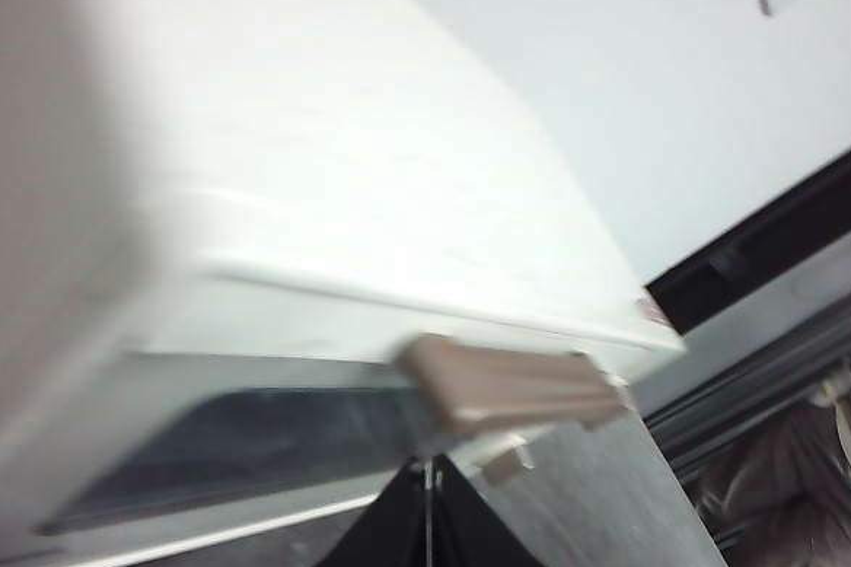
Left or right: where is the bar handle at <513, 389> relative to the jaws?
right
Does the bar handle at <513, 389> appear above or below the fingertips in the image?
above
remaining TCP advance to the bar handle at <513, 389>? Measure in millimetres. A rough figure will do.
65
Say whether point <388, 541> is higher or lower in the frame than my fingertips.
lower
